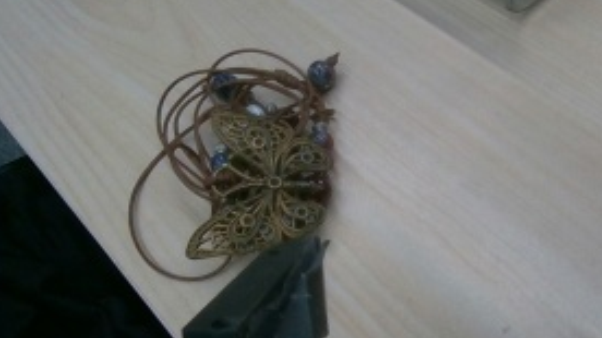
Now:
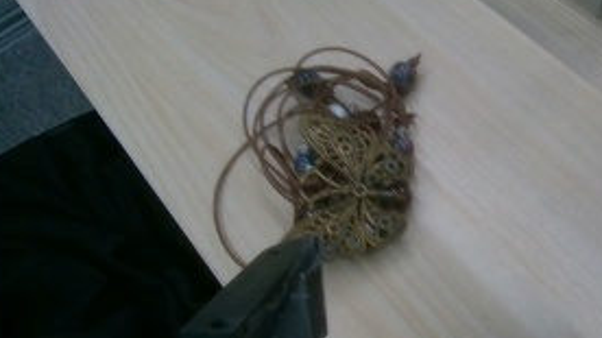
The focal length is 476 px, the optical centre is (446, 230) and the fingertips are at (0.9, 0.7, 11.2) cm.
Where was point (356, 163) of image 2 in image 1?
[270, 156]
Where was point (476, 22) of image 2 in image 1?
[394, 23]
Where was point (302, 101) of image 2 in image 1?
[218, 103]
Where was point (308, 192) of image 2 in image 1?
[221, 188]
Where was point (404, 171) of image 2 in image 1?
[321, 161]
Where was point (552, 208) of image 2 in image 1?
[474, 190]
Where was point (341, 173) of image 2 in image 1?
[256, 167]
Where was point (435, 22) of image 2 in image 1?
[354, 25]
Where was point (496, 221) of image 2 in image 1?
[418, 207]
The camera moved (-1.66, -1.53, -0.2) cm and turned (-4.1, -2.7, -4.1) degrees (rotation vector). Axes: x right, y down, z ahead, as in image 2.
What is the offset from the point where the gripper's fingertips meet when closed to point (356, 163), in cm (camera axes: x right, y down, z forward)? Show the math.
Match in image 1: (270, 156)
Lens distortion: small
Without the rotation = (270, 156) rotated by (4.1, 2.7, 4.1) degrees = (300, 110)
Parallax in x = 300 - 356 = -56 px
Pixels from centre = 300 - 446 = -146 px
Depth = (focal length * move right - pixels from centre * move ahead) / parallax = (476 * (-1.66) - (-146) * (-0.2)) / (-56) = (-790.16 - 29.2) / (-56) = -819.36 / (-56) = 14.6 cm
Right of the camera = (x - centre x) * depth / focal length = (356 - 446) * 14.6 / 476 = -2.8 cm
Down from the camera = (y - centre y) * depth / focal length = (163 - 230) * 14.6 / 476 = -2.1 cm
Offset = (right, down, depth) - fingertips = (-2.8, -2.1, 14.6) - (0.9, 0.7, 11.2) = (-3.7, -2.8, 3.4) cm
Would closing now pinch that exact spot? no
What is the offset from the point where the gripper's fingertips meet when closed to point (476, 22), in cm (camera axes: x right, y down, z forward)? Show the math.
Match in image 1: (394, 23)
Lens distortion: small
Without the rotation = (394, 23) rotated by (4.1, 2.7, 4.1) degrees = (432, -21)
Parallax in x = 432 - 476 = -44 px
Pixels from centre = 432 - 446 = -14 px
Depth = (focal length * move right - pixels from centre * move ahead) / parallax = (476 * (-1.66) - (-14) * (-0.2)) / (-44) = (-790.16 - 2.8) / (-44) = -792.96 / (-44) = 18.0 cm
Right of the camera = (x - centre x) * depth / focal length = (476 - 446) * 18.0 / 476 = 1.1 cm
Down from the camera = (y - centre y) * depth / focal length = (22 - 230) * 18.0 / 476 = -7.9 cm
Offset = (right, down, depth) - fingertips = (1.1, -7.9, 18.0) - (0.9, 0.7, 11.2) = (0.2, -8.6, 6.8) cm
Would closing now pinch that exact spot? no
